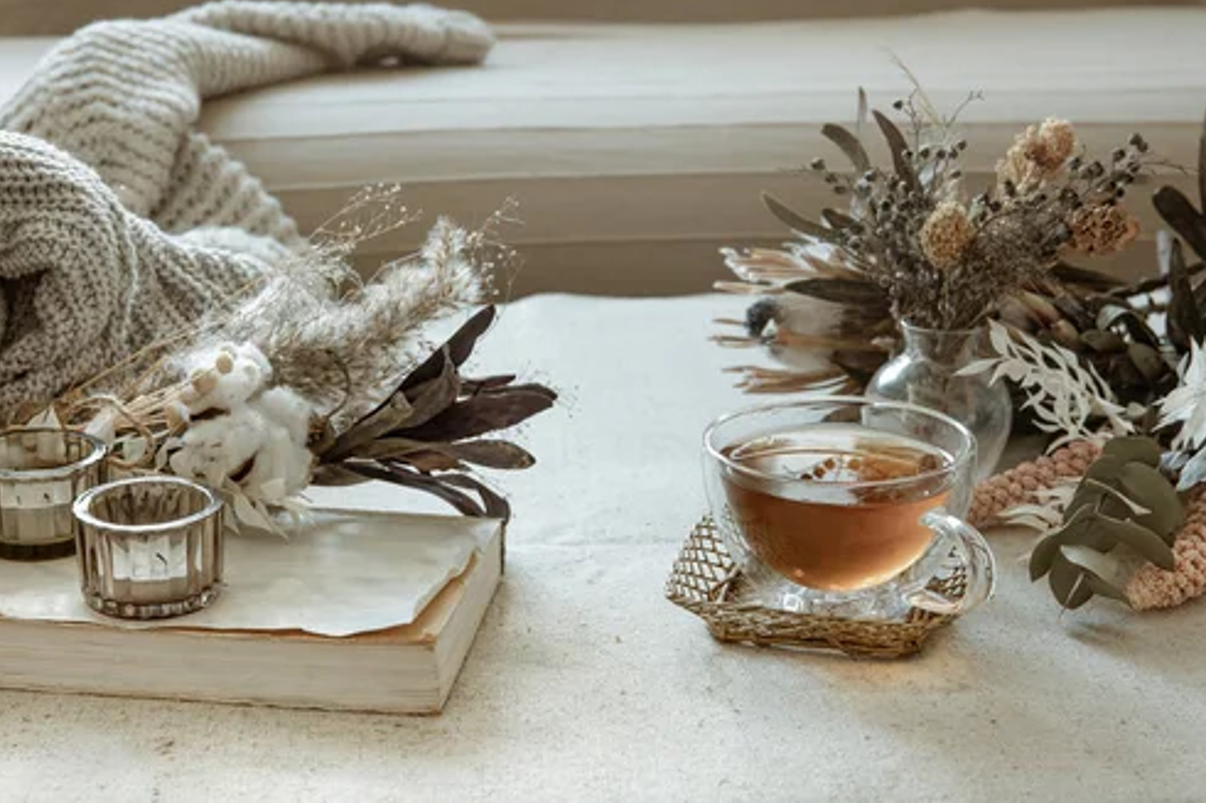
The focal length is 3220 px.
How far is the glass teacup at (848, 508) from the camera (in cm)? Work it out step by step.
Edge pixels: (706, 496), (972, 496)
Actual size ≈ 11.0 cm
Size in pixels = 972 - 706 = 266 px
Distance = focal length · actual size / size in pixels = 3220 · 11.0 / 266 = 133.2 cm
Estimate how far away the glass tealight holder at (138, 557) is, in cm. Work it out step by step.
Edge pixels: (75, 545), (223, 545)
Actual size ≈ 5.9 cm
Size in pixels = 223 - 75 = 148 px
Distance = focal length · actual size / size in pixels = 3220 · 5.9 / 148 = 128.4 cm
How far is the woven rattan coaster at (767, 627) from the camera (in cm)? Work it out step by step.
Edge pixels: (670, 570), (949, 623)
Actual size ≈ 11.7 cm
Size in pixels = √((949 - 670)² + (623 - 570)²) = 284 px
Distance = focal length · actual size / size in pixels = 3220 · 11.7 / 284 = 132.7 cm
